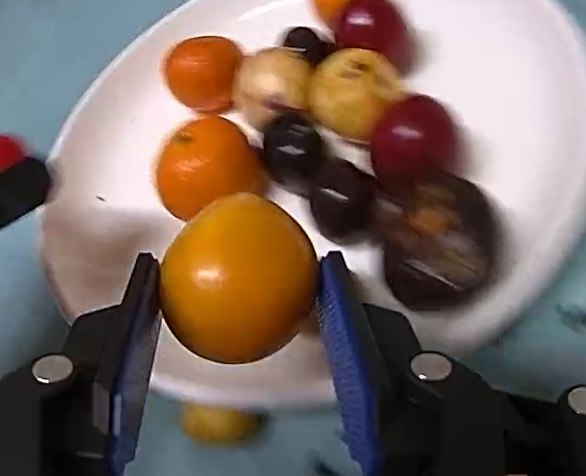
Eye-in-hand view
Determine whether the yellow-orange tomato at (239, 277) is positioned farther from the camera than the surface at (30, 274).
No.
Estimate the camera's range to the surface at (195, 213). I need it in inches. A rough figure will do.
Somewhere near 8 inches.
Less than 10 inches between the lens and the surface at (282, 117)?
Yes.
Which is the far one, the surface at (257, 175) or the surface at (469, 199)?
The more distant is the surface at (257, 175).
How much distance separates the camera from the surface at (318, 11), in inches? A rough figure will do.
Its depth is about 10 inches.
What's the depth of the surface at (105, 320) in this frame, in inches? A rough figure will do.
The depth is 4 inches.
